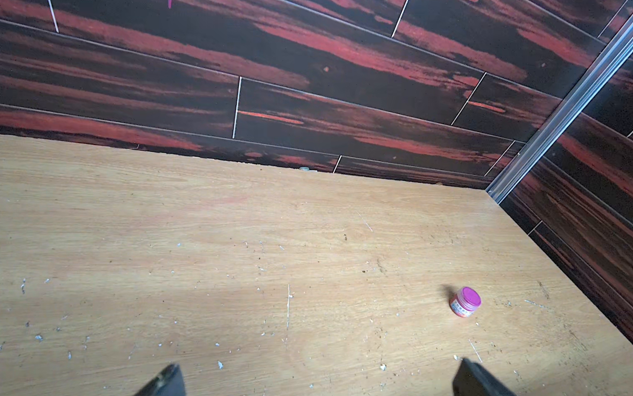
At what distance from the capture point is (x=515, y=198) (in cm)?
77.2

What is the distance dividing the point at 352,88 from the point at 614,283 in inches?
25.87

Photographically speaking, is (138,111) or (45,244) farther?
(138,111)

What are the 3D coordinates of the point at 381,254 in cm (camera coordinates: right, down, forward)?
(11.0, 9.2, 47.4)

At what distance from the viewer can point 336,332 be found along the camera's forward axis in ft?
1.128

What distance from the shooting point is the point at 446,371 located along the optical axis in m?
0.351

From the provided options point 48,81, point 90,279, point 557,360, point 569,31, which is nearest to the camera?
point 90,279

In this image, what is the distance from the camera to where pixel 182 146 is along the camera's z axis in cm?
50.5

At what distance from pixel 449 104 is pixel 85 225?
0.644 metres

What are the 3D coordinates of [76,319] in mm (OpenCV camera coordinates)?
(-236, 112, 270)

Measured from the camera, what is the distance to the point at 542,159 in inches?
28.35

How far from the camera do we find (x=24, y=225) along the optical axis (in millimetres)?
324

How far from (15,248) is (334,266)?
37.6 cm

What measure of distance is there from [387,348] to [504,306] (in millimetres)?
269

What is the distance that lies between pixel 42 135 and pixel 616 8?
1.018 metres

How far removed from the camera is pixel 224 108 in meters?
0.479

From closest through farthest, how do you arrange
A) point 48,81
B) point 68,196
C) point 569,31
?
point 68,196, point 48,81, point 569,31

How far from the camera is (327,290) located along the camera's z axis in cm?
38.7

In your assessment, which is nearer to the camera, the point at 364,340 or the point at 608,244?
the point at 364,340

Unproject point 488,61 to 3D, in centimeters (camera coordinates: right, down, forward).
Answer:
(32.3, -23.8, 54.5)

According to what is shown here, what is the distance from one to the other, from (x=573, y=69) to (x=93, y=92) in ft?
2.954

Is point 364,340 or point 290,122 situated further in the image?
point 290,122

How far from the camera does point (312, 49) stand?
0.453m
